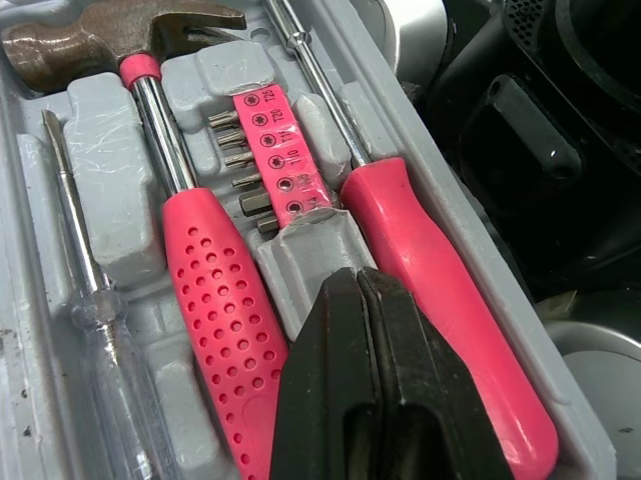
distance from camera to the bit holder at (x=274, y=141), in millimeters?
116mm
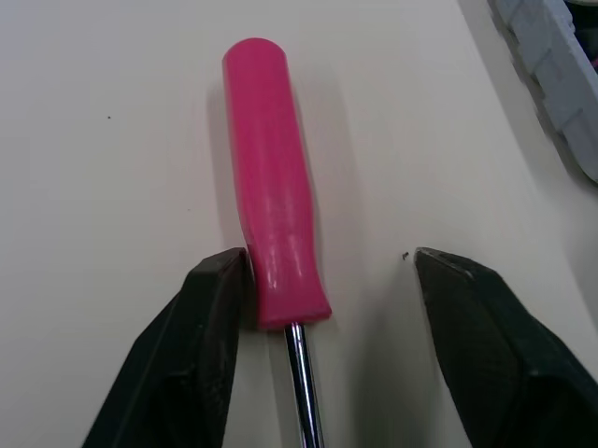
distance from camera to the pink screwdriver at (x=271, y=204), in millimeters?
93mm
